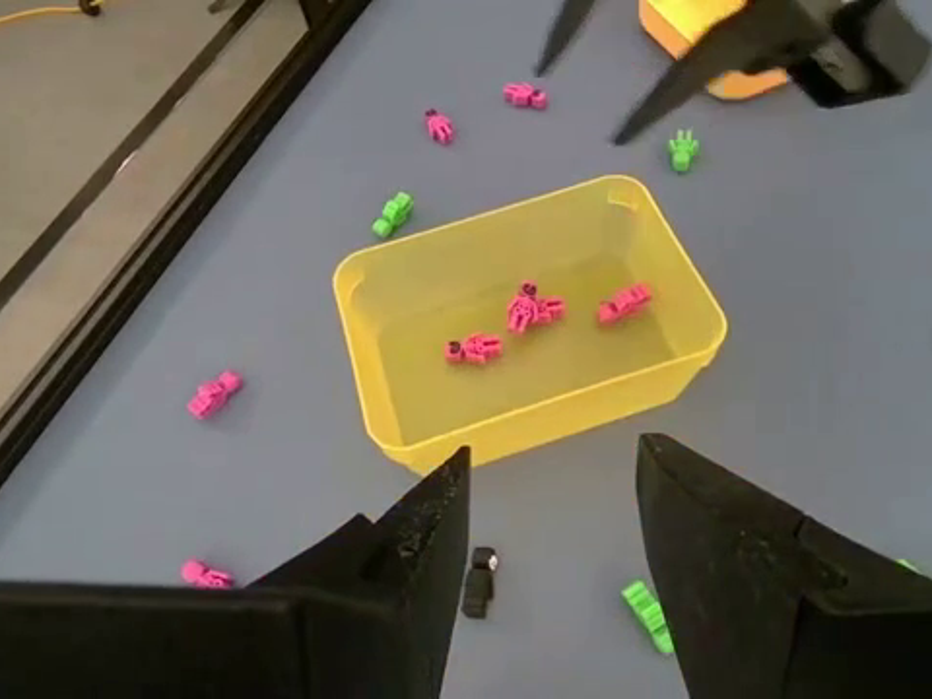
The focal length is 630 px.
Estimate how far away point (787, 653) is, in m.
0.061
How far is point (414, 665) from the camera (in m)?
0.064
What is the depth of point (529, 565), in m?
0.326
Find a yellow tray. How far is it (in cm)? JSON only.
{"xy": [581, 239], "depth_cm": 39.8}
